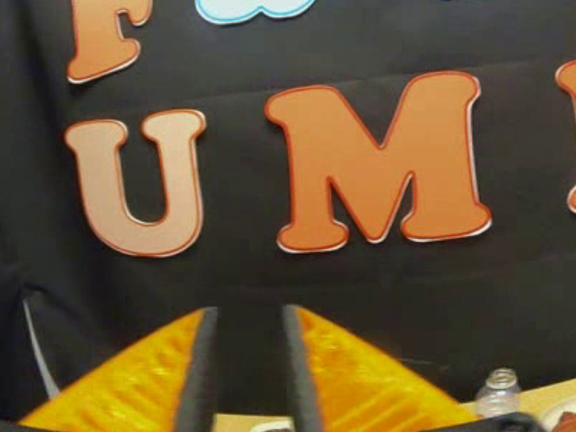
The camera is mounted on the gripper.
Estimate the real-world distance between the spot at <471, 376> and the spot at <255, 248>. 18.9 inches.
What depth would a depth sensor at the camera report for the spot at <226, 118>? 30.6 inches.
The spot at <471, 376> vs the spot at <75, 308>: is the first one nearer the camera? Yes.
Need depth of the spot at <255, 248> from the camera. 31.7 inches.
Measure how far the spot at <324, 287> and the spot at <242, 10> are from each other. 22.5 inches.
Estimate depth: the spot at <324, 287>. 30.9 inches.
